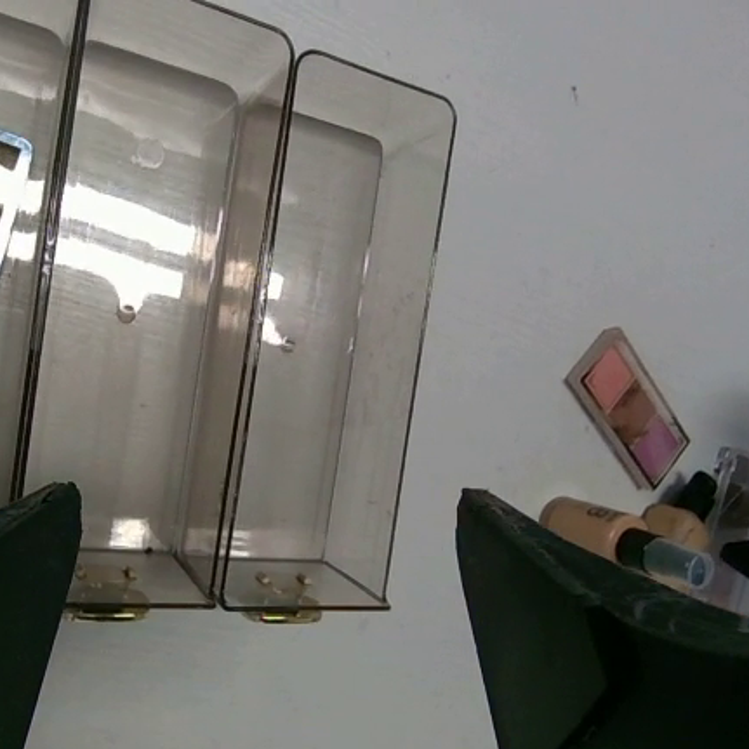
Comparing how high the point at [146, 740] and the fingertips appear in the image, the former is lower.
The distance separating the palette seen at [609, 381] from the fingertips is 34.5 centimeters.
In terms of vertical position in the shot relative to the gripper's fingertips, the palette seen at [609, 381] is further up.
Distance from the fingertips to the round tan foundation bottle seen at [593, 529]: 29.8 centimeters.
